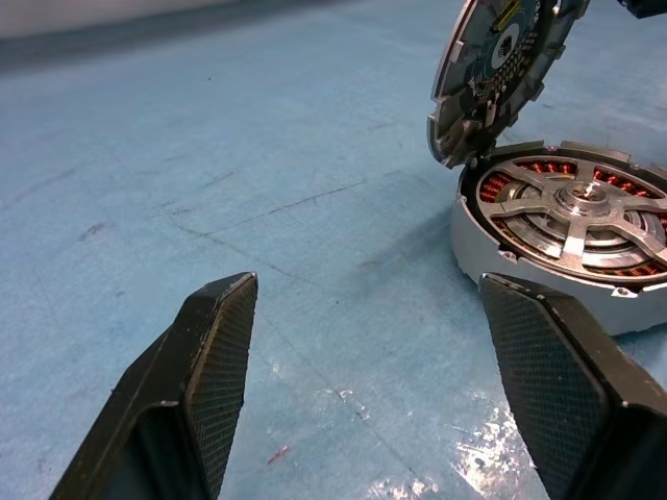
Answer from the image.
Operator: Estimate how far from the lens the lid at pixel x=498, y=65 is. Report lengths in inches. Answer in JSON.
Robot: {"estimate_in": 6.1}
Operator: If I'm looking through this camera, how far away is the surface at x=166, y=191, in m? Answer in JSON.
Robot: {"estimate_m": 0.233}
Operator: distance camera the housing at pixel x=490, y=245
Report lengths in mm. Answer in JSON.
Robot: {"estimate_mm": 146}
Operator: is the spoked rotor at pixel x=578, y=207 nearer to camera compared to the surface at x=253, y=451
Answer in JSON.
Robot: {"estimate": false}
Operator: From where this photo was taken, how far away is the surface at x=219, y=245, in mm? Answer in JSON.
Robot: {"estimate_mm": 196}
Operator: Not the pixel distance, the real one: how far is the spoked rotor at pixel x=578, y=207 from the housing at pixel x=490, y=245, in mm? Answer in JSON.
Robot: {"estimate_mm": 42}
